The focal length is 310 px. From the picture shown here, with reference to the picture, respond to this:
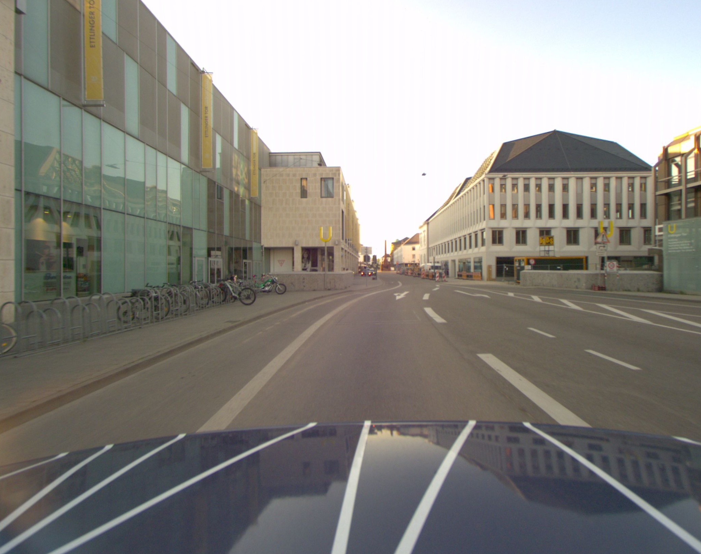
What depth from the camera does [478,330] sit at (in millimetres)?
7652

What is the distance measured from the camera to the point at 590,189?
117 ft

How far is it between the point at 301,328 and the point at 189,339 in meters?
2.68

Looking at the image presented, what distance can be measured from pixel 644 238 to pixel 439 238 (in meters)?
33.3

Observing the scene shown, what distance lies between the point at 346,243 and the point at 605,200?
32941 millimetres

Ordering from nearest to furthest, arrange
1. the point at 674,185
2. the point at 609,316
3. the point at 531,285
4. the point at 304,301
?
the point at 609,316 → the point at 304,301 → the point at 531,285 → the point at 674,185

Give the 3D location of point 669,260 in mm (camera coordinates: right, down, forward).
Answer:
(18506, -956, 16826)

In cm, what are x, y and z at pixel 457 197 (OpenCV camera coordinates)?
(1759, -1302, 4927)

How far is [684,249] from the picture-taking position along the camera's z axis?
52.1 feet

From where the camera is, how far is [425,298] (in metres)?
15.4

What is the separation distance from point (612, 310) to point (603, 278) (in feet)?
32.0

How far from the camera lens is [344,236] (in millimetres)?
42199

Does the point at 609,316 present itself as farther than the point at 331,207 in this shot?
No

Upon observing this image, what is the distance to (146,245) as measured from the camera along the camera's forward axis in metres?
19.5

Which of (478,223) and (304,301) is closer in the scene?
(304,301)

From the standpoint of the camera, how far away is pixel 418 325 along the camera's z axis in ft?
27.8

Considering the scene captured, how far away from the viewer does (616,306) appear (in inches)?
454

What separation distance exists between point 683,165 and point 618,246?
14653 millimetres

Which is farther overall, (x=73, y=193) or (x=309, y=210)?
(x=309, y=210)

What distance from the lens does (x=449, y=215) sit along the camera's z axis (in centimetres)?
5591

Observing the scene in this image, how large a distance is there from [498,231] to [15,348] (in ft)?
131

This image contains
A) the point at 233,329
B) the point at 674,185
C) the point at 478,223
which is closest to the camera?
the point at 233,329

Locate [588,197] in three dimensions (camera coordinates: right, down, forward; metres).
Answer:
(29.08, -9.72, 35.80)
